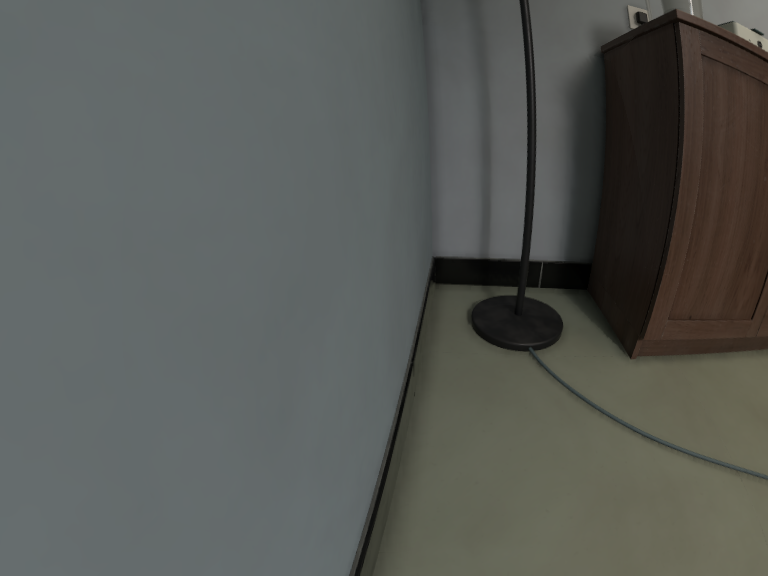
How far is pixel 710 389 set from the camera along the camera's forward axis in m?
0.508

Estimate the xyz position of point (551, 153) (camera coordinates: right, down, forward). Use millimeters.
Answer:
(500, -401, 862)

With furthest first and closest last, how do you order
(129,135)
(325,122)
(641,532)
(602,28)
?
(602,28) → (641,532) → (325,122) → (129,135)

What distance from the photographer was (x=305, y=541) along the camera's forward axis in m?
0.176

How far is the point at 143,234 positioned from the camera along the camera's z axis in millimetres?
77

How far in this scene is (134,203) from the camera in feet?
0.237

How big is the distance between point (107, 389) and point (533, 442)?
618 mm

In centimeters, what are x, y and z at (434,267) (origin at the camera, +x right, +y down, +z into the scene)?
(16.0, -6.5, 105.2)

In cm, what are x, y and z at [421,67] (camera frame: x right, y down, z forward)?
(9.6, -56.3, 72.8)

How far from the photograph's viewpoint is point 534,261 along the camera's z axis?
1013 mm

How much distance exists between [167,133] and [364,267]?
0.231m

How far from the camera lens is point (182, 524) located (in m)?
0.082

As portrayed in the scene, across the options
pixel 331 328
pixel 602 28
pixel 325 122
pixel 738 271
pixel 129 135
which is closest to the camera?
pixel 129 135

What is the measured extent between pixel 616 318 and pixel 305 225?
910 millimetres

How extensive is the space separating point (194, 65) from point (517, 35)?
1020 mm

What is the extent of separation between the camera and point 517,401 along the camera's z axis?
61.4cm

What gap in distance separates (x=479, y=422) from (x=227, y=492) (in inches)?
21.81

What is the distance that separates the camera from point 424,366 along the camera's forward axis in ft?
2.438

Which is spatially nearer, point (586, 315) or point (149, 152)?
point (149, 152)

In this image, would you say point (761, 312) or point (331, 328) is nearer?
point (331, 328)

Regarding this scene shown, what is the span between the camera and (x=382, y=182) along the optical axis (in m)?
0.360

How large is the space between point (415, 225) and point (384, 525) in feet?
1.733

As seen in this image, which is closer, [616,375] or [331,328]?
[331,328]
